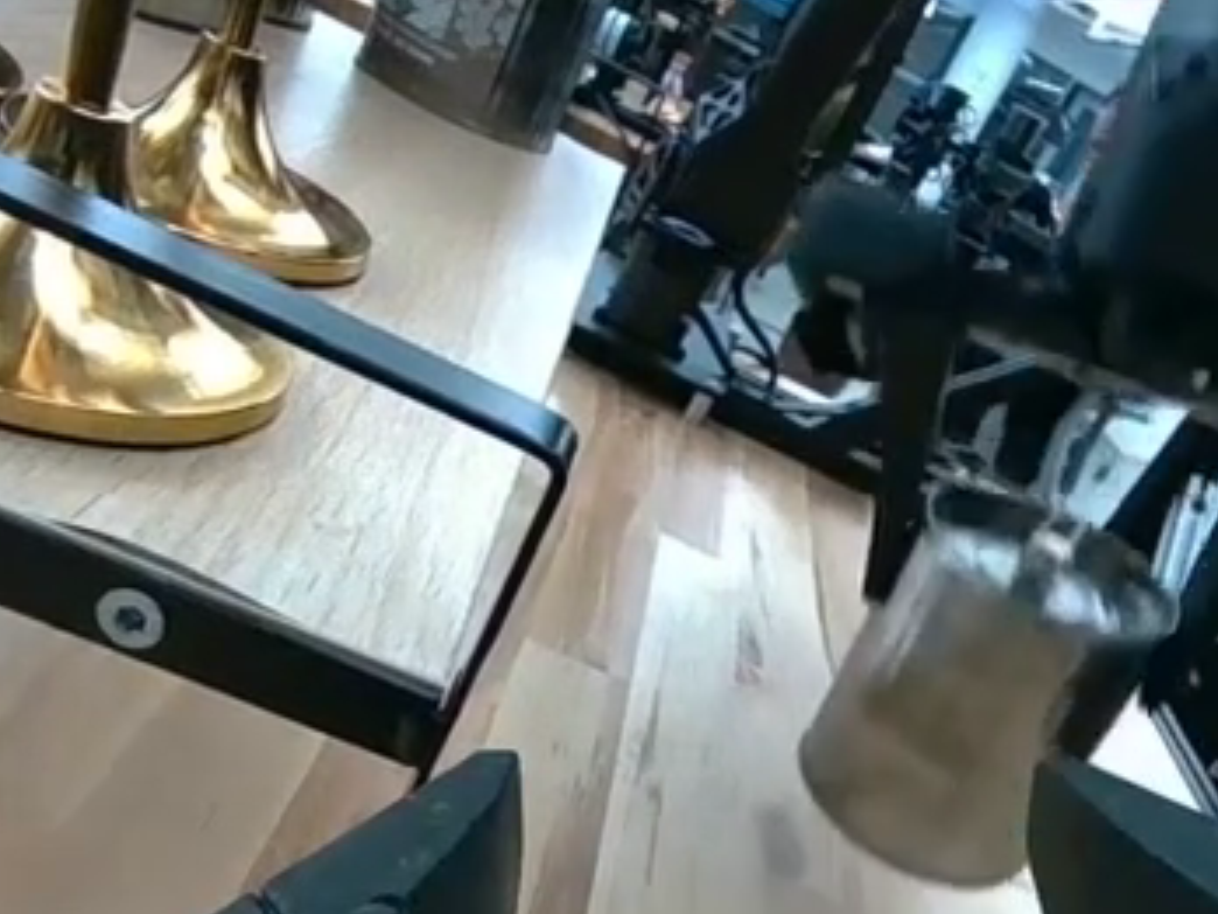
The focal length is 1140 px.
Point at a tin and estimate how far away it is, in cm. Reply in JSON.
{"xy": [971, 705], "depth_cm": 29.0}
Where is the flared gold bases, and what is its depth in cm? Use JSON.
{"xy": [8, 306], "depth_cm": 13.8}
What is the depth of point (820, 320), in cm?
30.6
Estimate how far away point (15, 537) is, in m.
0.12
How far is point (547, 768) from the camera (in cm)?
38.0
